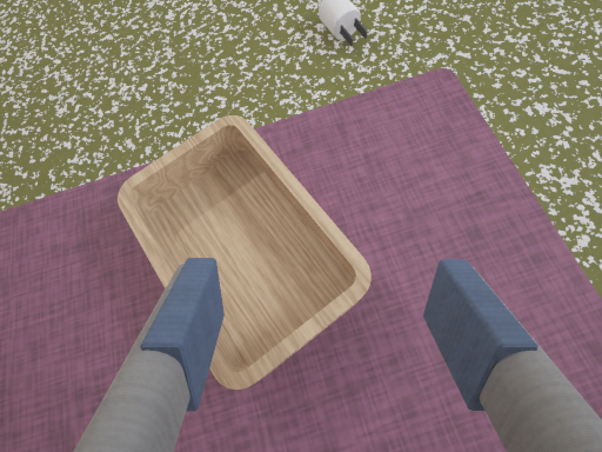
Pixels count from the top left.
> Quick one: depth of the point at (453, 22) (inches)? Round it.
9 inches.
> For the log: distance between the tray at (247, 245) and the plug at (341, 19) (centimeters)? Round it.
18 centimeters.
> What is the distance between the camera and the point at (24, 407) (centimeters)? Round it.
18 centimeters.
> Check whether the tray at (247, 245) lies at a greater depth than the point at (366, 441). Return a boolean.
True
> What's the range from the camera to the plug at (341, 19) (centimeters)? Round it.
23 centimeters.
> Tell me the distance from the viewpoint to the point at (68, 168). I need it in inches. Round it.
9 inches.
